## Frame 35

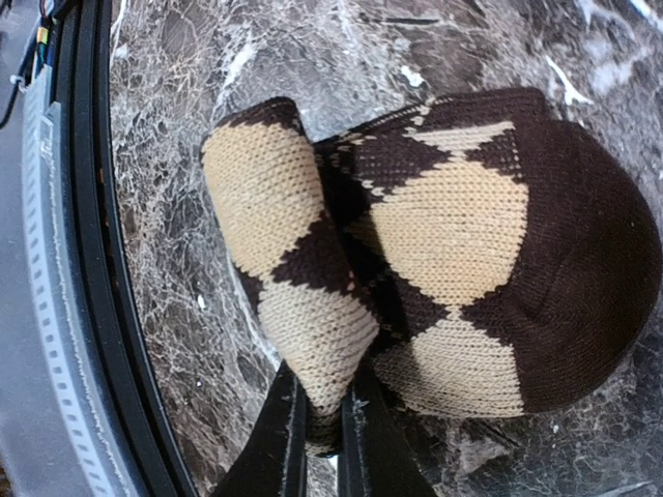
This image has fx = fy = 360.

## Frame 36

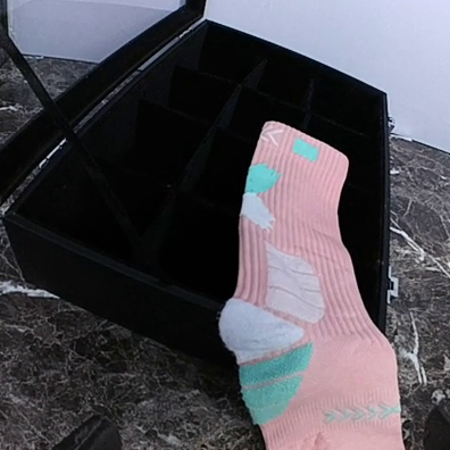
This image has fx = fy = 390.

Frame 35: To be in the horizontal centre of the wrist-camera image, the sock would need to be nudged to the left.
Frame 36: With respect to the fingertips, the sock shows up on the right side of the frame.
